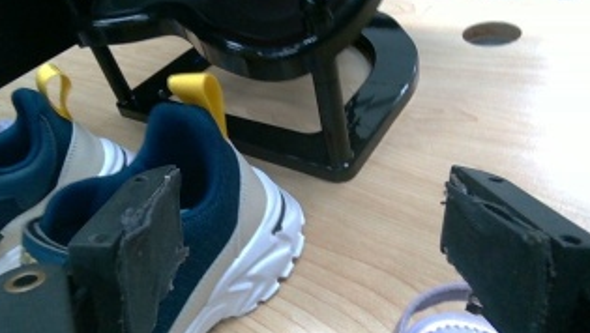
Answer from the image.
how much farther the spot at pixel (396, 105) is than the spot at pixel (10, 242): 75 millimetres
the spot at pixel (478, 184)/the spot at pixel (577, 72) farther from lens: the spot at pixel (577, 72)
nearer to lens (the spot at pixel (34, 184) / the spot at pixel (242, 124)): the spot at pixel (34, 184)
